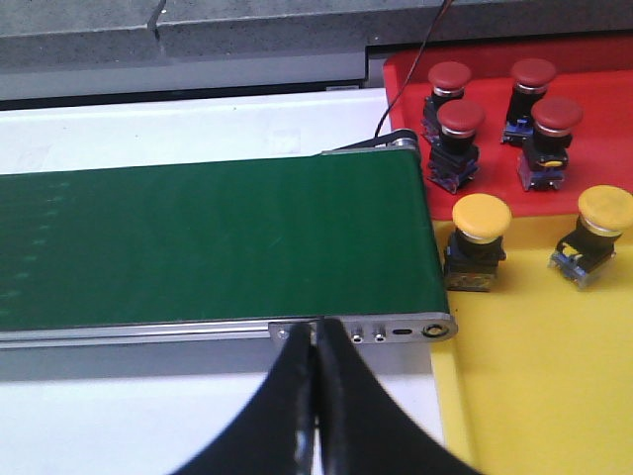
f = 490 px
When the point at column 564, row 456 and the point at column 252, row 78 are compared by camera distance, the farther is the point at column 252, row 78.
The distance between the lens and the point at column 144, row 286 is 32.1 cm.
The camera sees the point at column 388, row 326 at a depth of 29.2 cm.
